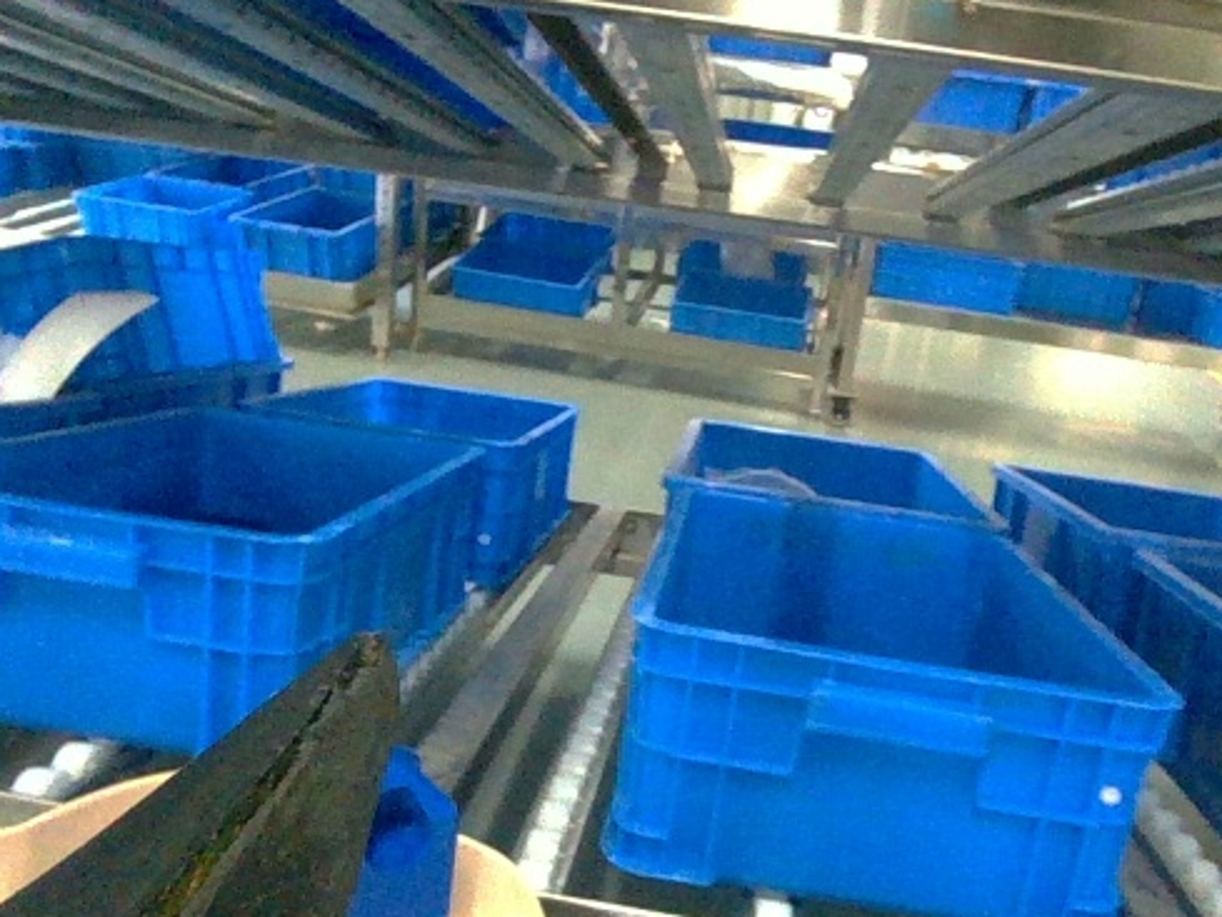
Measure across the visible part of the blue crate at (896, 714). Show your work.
Physical size ≈ 30.0 cm
Edges: (637, 670), (1151, 758)
Apparent size = √((1151 − 637)² + (758 − 670)²) = 521 px
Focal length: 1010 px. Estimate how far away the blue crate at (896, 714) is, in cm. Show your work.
Depth = focal length × physical size ÷ apparent size = 1010 × 30.0 ÷ 521 = 58.2 cm
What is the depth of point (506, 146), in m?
1.340
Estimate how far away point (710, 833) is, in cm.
59.5
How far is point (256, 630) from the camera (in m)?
0.651
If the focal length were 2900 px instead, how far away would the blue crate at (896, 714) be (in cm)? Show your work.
Depth = focal length × physical size ÷ apparent size = 2900 × 30.0 ÷ 521 = 167.0 cm
